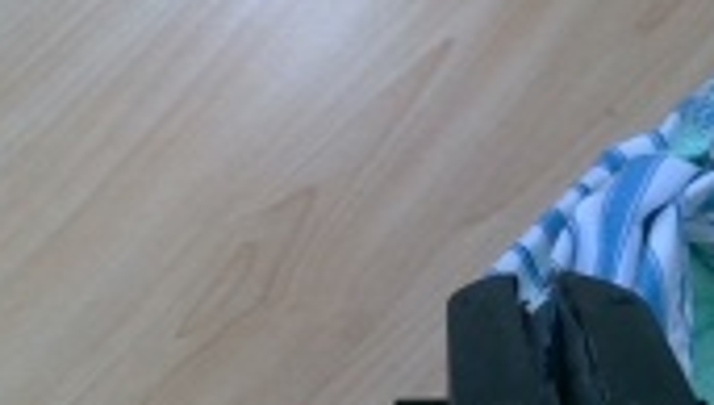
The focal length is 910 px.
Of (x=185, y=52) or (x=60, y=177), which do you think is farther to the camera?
(x=185, y=52)

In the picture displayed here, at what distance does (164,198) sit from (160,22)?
0.081 meters

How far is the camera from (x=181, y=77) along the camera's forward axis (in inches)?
13.03

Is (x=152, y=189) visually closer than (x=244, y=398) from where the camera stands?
No

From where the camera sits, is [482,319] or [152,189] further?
[152,189]

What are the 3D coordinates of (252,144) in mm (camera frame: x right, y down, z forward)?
(-33, -18, 306)

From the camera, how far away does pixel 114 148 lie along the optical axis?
0.319m

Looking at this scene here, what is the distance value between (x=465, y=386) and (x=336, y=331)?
17.7 cm

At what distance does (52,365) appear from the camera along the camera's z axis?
0.899 ft

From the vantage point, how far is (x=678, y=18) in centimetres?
29.4

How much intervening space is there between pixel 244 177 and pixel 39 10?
0.422ft

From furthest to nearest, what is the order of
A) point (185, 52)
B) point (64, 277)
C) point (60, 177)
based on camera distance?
point (185, 52)
point (60, 177)
point (64, 277)

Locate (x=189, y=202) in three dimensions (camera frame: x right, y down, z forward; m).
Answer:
(-0.052, 0.001, 0.298)

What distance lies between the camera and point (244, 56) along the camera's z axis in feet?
1.084

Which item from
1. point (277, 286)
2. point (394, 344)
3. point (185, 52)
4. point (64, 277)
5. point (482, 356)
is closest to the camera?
point (482, 356)

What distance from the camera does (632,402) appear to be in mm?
74

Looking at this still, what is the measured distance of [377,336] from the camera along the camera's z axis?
254 millimetres

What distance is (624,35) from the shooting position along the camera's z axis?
0.968ft

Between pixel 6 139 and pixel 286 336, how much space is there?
0.454ft

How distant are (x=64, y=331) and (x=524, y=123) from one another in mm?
154

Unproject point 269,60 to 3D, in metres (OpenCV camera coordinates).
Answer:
(-0.029, -0.048, 0.326)

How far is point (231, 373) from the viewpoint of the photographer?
0.258 m

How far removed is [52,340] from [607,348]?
8.99 inches
